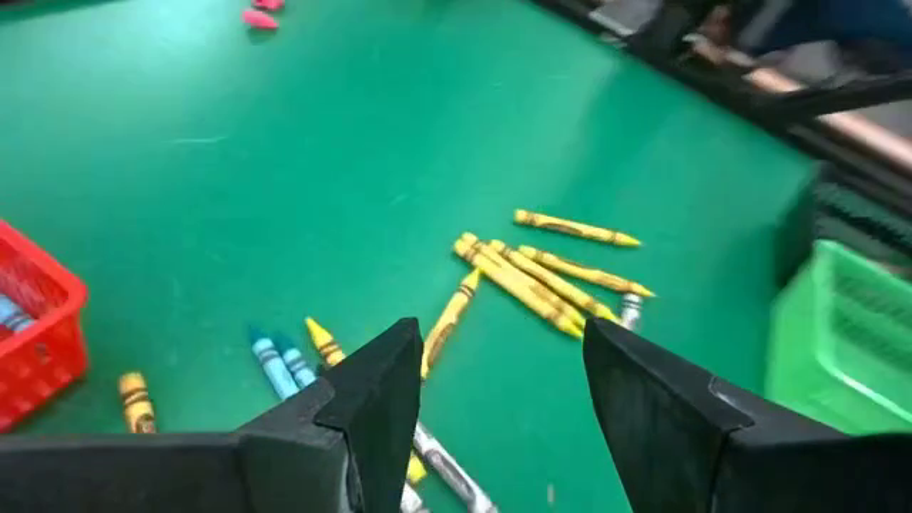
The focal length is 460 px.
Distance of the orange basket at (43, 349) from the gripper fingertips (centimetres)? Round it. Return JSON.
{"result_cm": 17}

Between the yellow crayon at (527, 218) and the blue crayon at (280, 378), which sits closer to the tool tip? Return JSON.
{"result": "blue crayon"}

